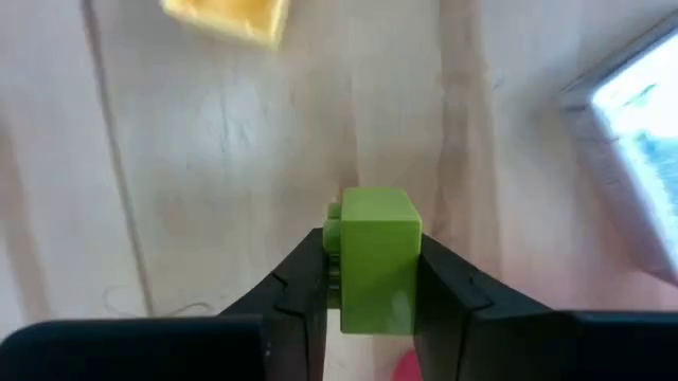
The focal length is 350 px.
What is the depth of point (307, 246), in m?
0.09
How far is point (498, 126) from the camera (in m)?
0.13
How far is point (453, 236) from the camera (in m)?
0.14
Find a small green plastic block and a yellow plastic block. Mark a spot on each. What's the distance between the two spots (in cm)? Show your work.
Small green plastic block: pixel (379, 222), depth ≈ 8.1 cm
Yellow plastic block: pixel (248, 19), depth ≈ 9.9 cm
Offset across the image ≈ 6.7 cm
Depth offset = 9.9 − 8.1 = 1.8 cm
Straight-line distance = √(offset across the image² + depth offset²) = √(6.7² + 1.8²) = 6.9 cm
